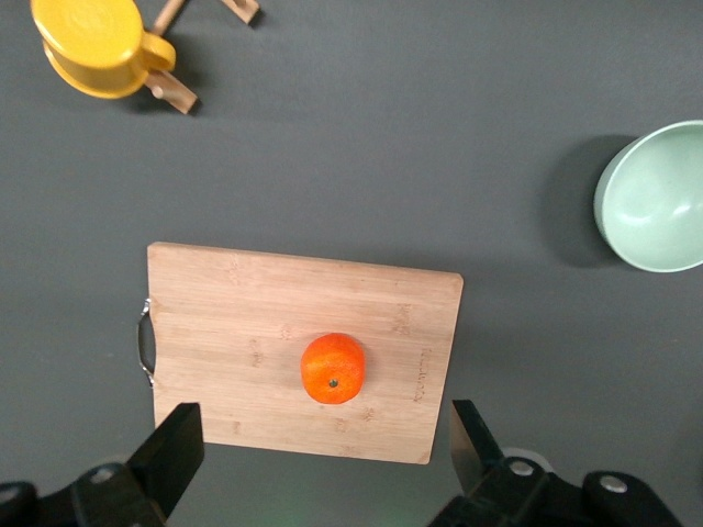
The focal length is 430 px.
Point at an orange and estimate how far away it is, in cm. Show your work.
Pixel: (333, 362)
Opposite edges: (332, 333), (332, 403)
Apparent span = 403 - 333 = 70 px
True span ≈ 7.1 cm
Depth = focal length × true span / apparent span = 430 × 7.1 / 70 = 43.6 cm
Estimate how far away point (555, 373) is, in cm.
48.6
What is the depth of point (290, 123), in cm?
41.5
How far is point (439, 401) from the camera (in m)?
0.486
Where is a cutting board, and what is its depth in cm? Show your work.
Pixel: (237, 315)
Opposite edges: (155, 338), (446, 369)
Apparent span = √((446 - 155)² + (369 - 338)²) = 293 px
True span ≈ 32.6 cm
Depth = focal length × true span / apparent span = 430 × 32.6 / 293 = 47.8 cm
